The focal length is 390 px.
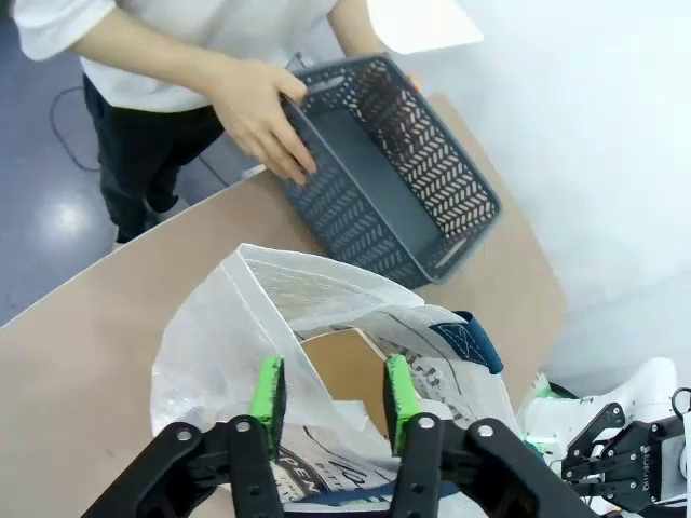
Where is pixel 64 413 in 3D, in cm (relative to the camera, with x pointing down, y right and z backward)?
(14.7, -27.6, -29.3)

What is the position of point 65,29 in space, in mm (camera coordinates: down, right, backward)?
(-234, -280, -266)

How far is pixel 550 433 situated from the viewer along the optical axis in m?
0.751

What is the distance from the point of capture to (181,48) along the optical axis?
1.116 feet

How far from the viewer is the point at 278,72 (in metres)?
0.388

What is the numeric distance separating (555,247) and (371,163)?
115.6 centimetres

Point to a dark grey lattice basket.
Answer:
(432, 151)

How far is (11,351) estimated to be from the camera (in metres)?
0.276

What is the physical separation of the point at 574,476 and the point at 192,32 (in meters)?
0.584

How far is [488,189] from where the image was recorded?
53.7 cm

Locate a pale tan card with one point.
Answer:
[347, 366]

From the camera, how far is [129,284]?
366 mm

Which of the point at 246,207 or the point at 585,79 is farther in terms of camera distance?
the point at 585,79

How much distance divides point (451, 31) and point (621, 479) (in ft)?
3.585

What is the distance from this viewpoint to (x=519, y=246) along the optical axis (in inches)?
30.90

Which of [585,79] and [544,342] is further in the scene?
[585,79]

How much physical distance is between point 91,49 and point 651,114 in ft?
4.843

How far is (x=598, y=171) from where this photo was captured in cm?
118.5

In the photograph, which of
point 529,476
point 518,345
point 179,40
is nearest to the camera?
point 529,476
